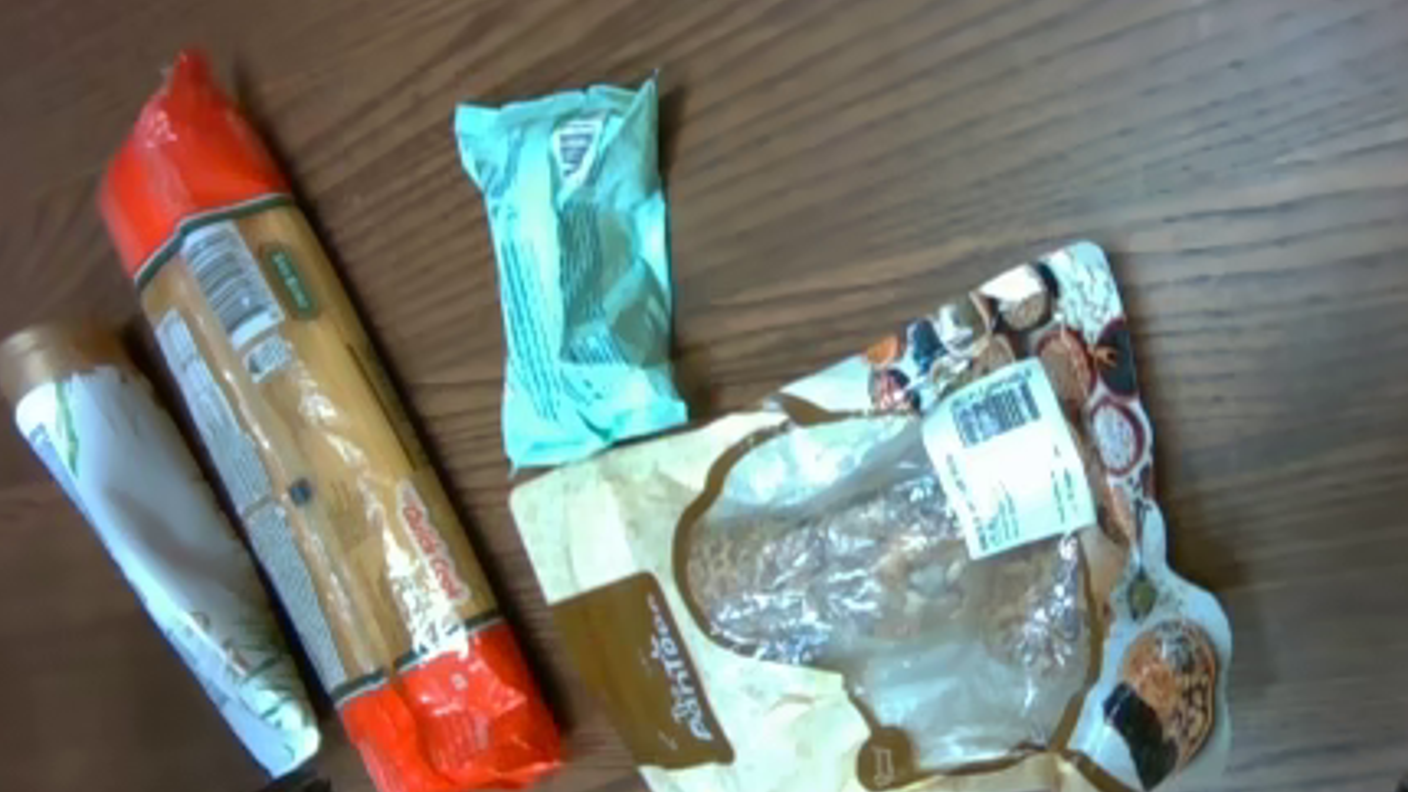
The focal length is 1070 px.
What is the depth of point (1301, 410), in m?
0.296
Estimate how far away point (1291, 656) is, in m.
0.306
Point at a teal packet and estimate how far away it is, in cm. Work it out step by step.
Location: (558, 152)
Opposite edges: (553, 96), (605, 442)
Apparent span = √((605 − 553)² + (442 − 96)²) = 350 px
Real span ≈ 11.3 cm
Distance from the camera = focal length × real span / apparent span = 1070 × 11.3 / 350 = 34.5 cm
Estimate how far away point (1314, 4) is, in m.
0.280
